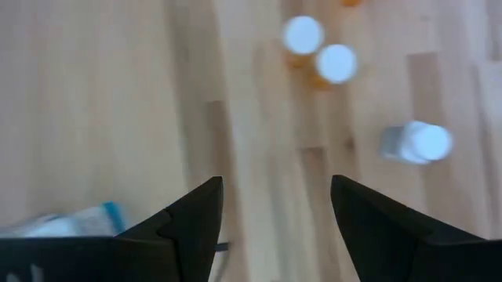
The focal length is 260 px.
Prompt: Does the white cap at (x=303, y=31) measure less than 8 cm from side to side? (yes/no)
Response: yes

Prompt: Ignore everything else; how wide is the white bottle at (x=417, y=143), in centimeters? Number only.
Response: 5.0

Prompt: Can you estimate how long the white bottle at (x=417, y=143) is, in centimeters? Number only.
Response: 8.2

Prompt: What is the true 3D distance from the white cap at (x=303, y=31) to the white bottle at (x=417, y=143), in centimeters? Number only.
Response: 18.2

